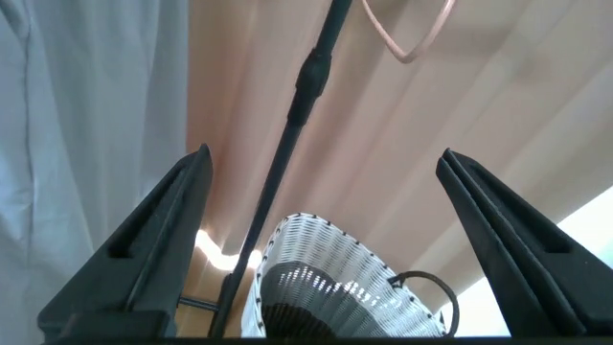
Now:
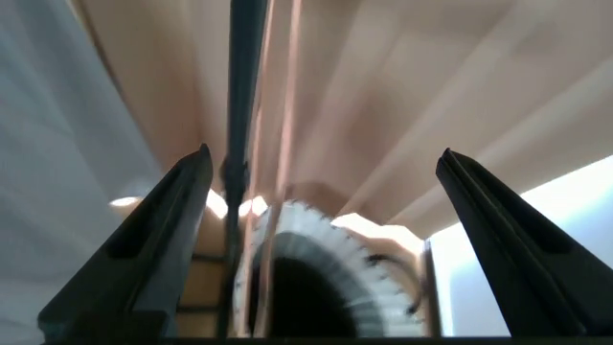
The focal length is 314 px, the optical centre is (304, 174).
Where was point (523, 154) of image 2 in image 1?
[534, 185]
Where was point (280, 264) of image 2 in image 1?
[279, 311]
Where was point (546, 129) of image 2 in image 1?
[553, 154]
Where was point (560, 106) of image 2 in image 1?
[563, 127]
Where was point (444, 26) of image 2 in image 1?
[457, 49]
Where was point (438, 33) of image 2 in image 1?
[452, 55]
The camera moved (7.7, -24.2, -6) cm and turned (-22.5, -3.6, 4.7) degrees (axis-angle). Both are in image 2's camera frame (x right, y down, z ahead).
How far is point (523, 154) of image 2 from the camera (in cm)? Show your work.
In image 1: (534, 185)
Lens distortion: small
With the camera's turn undone = (534, 185) rotated by (22.5, 3.6, -4.7) degrees = (582, 30)
Parallax in y = 30 − 154 = -124 px
Pixels from centre = 30 − 174 = -144 px
Depth = (focal length × move down − pixels from centre × move ahead) / parallax = (314 × (-24.2) − (-144) × (-6)) / (-124) = (-7598.8 − 864) / (-124) = -8462.8 / (-124) = 68.2 cm
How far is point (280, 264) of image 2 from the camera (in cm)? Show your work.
In image 1: (279, 311)
Lens distortion: small
With the camera's turn undone = (279, 311) rotated by (22.5, 3.6, -4.7) degrees = (306, 180)
Parallax in y = 180 − 264 = -84 px
Pixels from centre = 180 − 174 = 6 px
Depth = (focal length × move down − pixels from centre × move ahead) / parallax = (314 × (-24.2) − 6 × (-6)) / (-84) = (-7598.8 − (-36)) / (-84) = -7562.8 / (-84) = 90.0 cm
